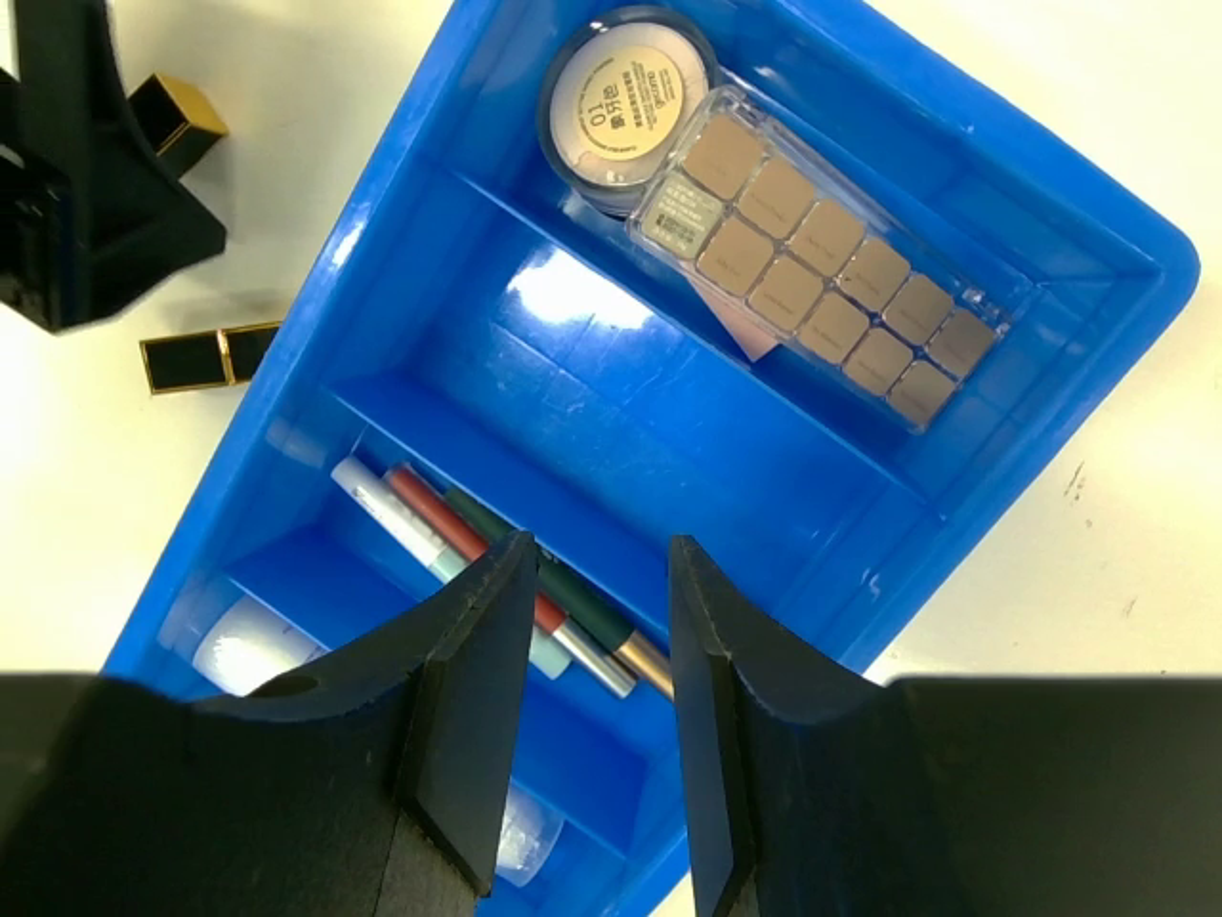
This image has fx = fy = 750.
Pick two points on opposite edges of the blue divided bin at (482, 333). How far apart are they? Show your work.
Real size: about 19.6 cm
Edges: (323, 251), (940, 579)
Size in pixels = sqrt((940 - 323)^2 + (579 - 251)^2) = 699 px
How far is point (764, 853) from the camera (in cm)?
6.3
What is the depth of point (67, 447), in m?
0.337
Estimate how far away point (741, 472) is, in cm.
28.8
